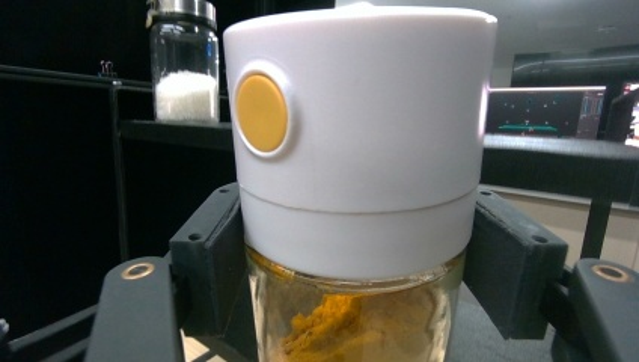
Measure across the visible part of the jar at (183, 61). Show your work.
Real size ≈ 4.9 cm
Opposite edges: (151, 61), (217, 61)
Apparent size = 217 - 151 = 66 px
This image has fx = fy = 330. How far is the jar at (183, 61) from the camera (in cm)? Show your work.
Depth = focal length · real size / apparent size = 330 · 4.9 / 66 = 24.5 cm
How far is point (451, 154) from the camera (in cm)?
6.4
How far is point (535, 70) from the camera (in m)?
4.214
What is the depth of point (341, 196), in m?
0.062
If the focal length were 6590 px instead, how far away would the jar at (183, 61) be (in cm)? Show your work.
Depth = focal length · real size / apparent size = 6590 · 4.9 / 66 = 489.3 cm
